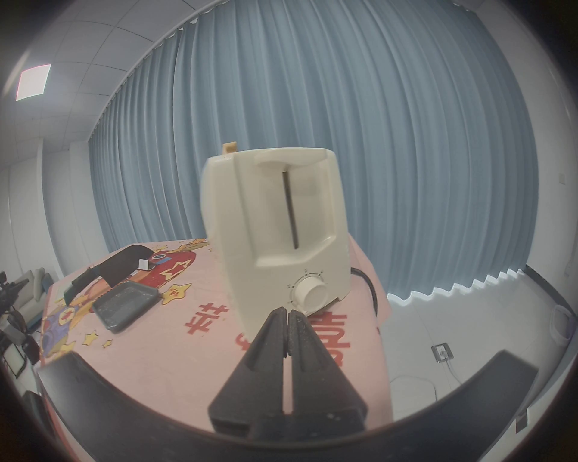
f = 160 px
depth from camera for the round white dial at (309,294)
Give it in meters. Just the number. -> 0.119
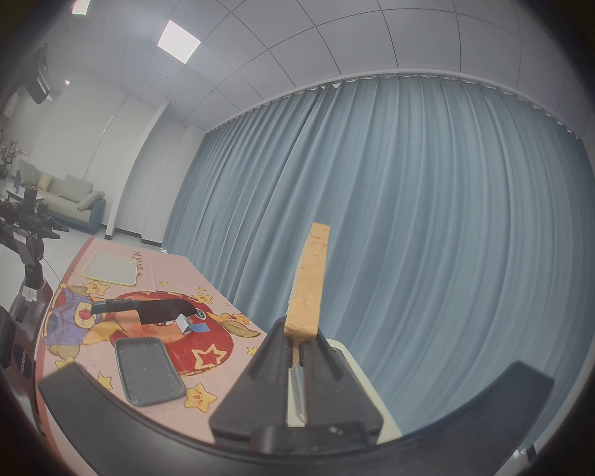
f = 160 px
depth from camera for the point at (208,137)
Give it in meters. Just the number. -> 2.921
